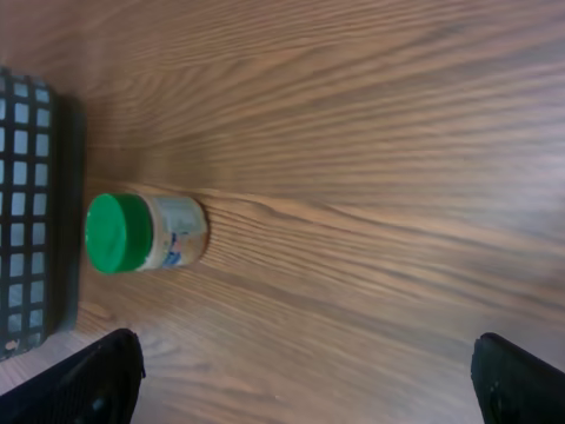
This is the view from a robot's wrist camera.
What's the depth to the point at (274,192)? 318 mm
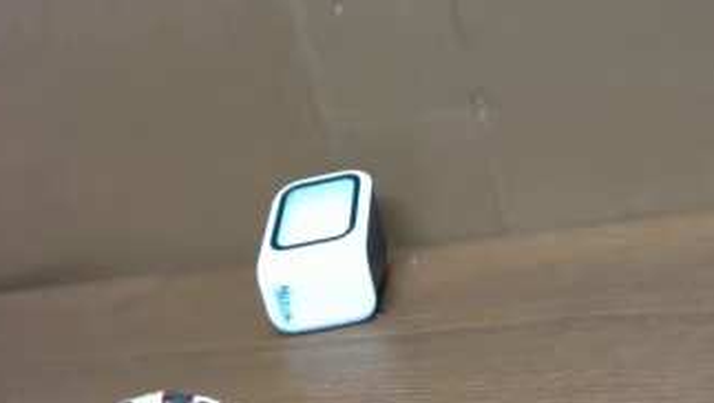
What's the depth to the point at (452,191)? 644 mm
